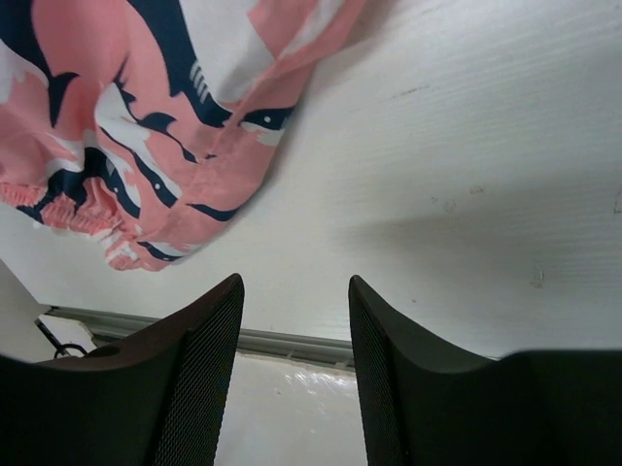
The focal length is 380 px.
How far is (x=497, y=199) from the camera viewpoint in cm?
16.2

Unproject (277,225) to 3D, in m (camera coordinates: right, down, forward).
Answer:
(-0.020, -0.007, 0.241)

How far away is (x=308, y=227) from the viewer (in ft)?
0.748

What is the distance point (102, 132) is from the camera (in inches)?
9.62

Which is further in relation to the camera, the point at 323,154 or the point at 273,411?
the point at 273,411

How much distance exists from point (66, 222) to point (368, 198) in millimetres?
265

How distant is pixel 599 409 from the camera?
1.18 inches

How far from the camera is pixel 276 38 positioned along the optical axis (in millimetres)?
135

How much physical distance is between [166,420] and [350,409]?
0.272m

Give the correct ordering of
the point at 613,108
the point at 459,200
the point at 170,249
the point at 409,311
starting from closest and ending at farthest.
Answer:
the point at 613,108 → the point at 459,200 → the point at 409,311 → the point at 170,249

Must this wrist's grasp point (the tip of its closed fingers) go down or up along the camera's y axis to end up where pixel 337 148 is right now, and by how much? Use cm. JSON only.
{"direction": "up", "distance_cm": 6.0}

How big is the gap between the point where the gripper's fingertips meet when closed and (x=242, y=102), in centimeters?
7.6

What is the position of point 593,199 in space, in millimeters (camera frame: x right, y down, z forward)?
(109, -14, 143)

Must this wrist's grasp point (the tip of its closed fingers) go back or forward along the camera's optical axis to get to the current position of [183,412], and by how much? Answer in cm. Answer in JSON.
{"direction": "back", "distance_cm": 7.0}

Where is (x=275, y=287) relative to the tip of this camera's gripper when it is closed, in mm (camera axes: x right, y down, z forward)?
(-18, 21, 129)

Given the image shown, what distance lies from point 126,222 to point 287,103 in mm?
191

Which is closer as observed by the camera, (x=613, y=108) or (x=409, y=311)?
(x=613, y=108)

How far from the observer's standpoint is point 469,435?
0.045 m

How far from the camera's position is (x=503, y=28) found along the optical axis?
0.424 ft

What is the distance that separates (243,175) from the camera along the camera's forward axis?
205mm

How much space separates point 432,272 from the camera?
0.655ft

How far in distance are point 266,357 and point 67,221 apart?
205 mm

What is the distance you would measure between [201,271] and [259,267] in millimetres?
68

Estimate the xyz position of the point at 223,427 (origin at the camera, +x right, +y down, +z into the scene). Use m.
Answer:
(-0.113, 0.250, 0.494)

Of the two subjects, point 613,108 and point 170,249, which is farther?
point 170,249

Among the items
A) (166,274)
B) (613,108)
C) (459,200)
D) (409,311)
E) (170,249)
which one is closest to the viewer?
(613,108)

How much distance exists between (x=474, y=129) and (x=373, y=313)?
94 millimetres
